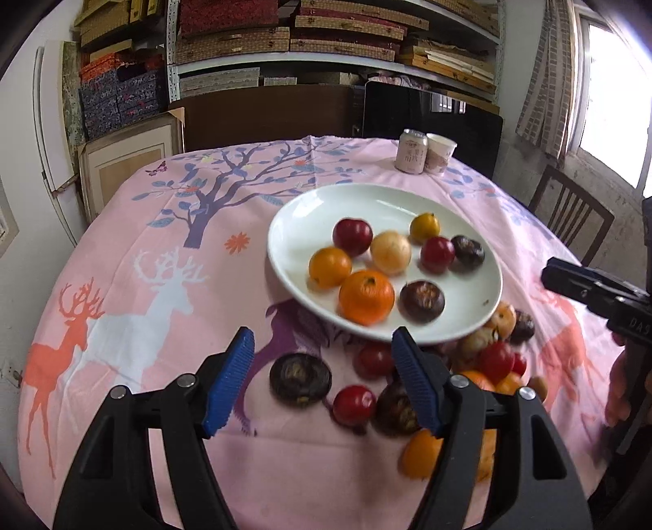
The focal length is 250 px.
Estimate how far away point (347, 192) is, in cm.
33.7
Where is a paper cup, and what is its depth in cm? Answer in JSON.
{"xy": [440, 146], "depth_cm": 44.8}
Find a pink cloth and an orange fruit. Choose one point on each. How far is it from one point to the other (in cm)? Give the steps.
Pink cloth: pixel (173, 258), depth ≈ 25.7 cm
Orange fruit: pixel (367, 295), depth ≈ 18.1 cm
Difference across the image ≈ 21.0 cm
Depth difference = 25.7 − 18.1 = 7.6 cm
Total distance = √(difference across the image² + depth difference²) = √(21.0² + 7.6²) = 22.3 cm
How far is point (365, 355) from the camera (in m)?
0.172
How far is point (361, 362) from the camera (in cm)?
17.2
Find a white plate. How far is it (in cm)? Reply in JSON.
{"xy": [302, 227], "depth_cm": 28.5}
